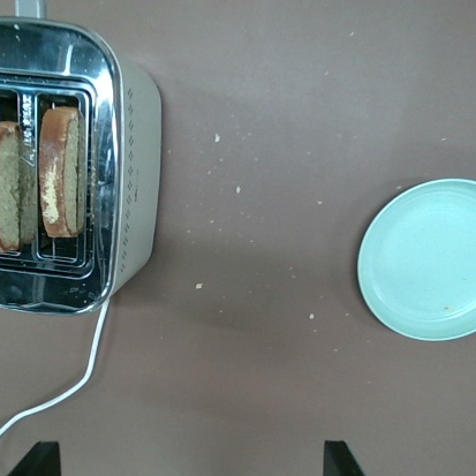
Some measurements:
[request] from the fingertips, is the bread slice located at <60, 138> under 20 cm away
A. Yes B. No
[reply] B. No
